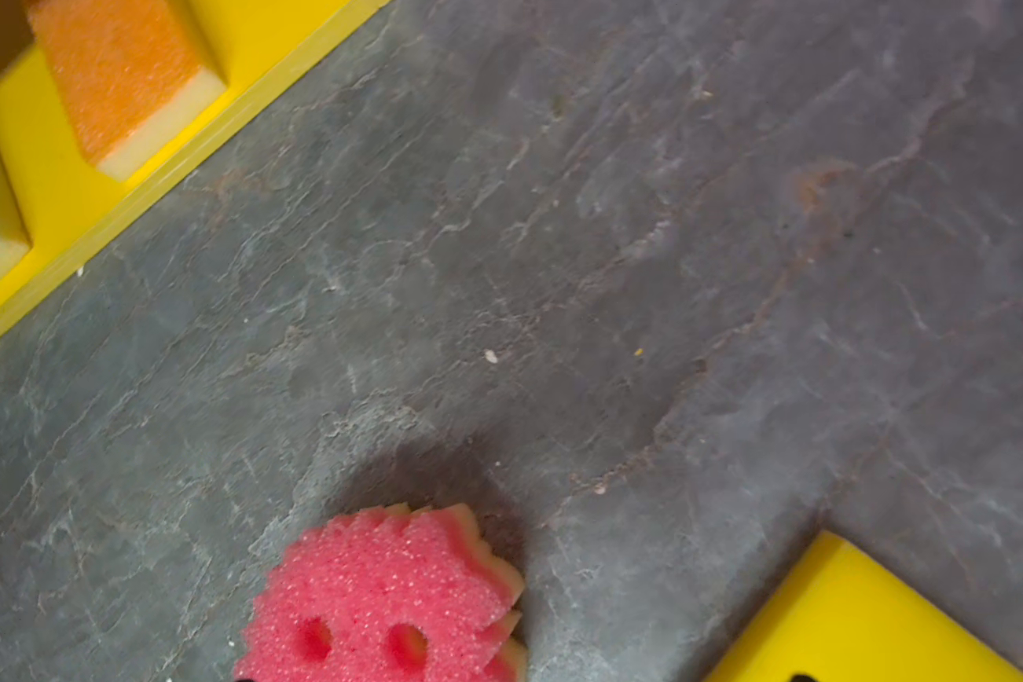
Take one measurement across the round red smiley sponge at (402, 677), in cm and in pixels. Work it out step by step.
Real span ≈ 9.6 cm
Endpoints: (252, 680), (523, 676)
Apparent span = sqrt((523 - 252)^2 + (680 - 676)^2) = 271 px
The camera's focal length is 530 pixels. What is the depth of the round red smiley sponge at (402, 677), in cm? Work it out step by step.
Distance from the camera = focal length * real span / apparent span = 530 * 9.6 / 271 = 18.8 cm
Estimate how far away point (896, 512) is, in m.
0.171
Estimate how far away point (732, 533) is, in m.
0.184
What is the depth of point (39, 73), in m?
0.277
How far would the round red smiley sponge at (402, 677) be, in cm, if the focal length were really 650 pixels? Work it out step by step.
Distance from the camera = focal length * real span / apparent span = 650 * 9.6 / 271 = 23.0 cm
